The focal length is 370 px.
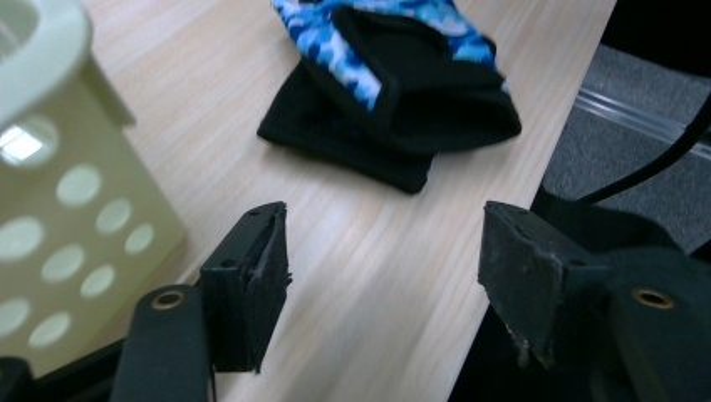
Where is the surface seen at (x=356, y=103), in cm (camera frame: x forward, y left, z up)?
(12.8, 0.0, 3.5)

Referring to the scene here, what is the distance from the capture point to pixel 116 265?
0.103 metres

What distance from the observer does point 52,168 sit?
0.072 m

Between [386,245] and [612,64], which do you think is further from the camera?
[612,64]

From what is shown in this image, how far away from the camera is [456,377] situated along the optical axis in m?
0.113

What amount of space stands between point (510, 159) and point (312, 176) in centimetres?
8.6

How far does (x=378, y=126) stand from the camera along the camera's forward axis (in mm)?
124

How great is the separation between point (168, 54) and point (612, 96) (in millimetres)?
1324

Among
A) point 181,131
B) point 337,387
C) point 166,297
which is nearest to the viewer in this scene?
point 166,297

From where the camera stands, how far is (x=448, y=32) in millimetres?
155

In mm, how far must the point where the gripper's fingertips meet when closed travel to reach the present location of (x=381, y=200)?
31

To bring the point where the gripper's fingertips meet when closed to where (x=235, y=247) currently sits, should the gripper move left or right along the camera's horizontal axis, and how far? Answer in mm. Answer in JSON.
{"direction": "left", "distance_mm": 34}

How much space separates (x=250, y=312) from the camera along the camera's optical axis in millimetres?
68

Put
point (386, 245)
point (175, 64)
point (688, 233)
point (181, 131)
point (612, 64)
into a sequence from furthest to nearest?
point (612, 64)
point (688, 233)
point (175, 64)
point (181, 131)
point (386, 245)

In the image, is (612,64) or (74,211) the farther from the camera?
(612,64)

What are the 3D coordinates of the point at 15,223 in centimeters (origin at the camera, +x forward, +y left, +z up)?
(7.1, 6.7, -0.4)

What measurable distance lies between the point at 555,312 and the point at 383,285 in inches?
2.61

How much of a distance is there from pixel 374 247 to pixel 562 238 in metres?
0.069

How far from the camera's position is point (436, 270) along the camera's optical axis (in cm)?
13.1

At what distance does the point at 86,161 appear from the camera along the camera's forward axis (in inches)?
3.09

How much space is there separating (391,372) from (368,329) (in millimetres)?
15

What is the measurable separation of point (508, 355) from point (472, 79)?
0.175 metres

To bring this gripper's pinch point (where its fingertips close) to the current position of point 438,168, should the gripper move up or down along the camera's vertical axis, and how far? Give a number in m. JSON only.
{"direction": "up", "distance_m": 0.021}

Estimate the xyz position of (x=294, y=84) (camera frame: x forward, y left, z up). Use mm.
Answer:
(158, 27, 51)

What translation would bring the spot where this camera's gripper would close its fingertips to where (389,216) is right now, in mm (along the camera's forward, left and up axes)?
(27, -4, 1)

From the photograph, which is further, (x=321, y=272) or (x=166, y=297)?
(x=321, y=272)

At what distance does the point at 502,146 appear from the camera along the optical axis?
16.1 cm
